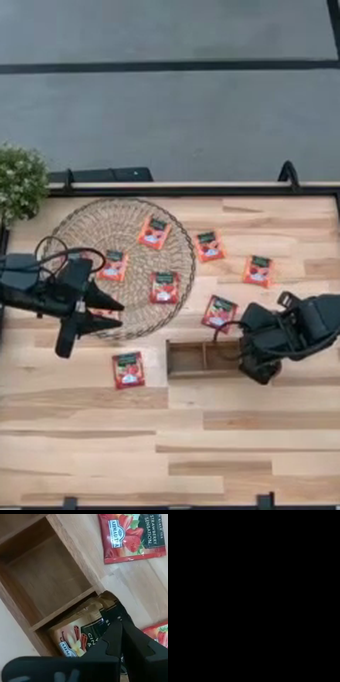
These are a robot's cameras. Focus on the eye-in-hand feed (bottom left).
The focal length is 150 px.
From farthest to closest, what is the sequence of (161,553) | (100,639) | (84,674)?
1. (161,553)
2. (100,639)
3. (84,674)

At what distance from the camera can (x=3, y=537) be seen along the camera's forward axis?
0.141m

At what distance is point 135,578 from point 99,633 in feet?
0.312

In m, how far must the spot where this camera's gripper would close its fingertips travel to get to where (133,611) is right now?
0.079

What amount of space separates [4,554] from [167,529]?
0.185 meters

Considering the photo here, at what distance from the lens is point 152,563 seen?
0.176 meters

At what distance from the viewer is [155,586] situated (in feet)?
0.577

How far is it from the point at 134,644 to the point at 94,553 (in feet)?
0.446

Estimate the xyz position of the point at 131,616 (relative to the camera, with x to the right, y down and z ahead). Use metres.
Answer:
(0.058, 0.022, 0.178)

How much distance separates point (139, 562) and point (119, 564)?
0.96 inches

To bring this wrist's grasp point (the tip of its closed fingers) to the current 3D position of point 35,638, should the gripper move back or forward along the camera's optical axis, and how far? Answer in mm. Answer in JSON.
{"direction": "forward", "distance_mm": 31}

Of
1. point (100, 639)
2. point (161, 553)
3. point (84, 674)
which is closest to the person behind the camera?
point (84, 674)

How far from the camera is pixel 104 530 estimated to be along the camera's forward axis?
0.580 ft

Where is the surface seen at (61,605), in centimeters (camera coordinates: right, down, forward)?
(-2.5, 0.9, 17.9)

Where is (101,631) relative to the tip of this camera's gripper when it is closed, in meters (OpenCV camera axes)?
(-0.014, 0.006, 0.008)

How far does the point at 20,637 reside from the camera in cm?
18.7

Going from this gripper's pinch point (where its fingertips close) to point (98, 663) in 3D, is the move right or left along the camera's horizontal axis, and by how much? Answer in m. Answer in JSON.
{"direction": "left", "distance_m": 0.024}

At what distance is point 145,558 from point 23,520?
0.144 m

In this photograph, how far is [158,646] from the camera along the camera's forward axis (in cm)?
6.3

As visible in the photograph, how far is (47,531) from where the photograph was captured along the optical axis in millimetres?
162

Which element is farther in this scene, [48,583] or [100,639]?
[48,583]

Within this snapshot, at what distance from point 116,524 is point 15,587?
134 mm

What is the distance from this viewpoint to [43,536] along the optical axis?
16.8cm

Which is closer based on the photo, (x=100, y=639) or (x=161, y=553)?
(x=100, y=639)

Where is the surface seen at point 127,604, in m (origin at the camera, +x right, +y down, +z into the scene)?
(0.052, 0.008, 0.178)

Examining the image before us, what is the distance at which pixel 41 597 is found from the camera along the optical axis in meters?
0.182

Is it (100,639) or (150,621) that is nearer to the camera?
(100,639)
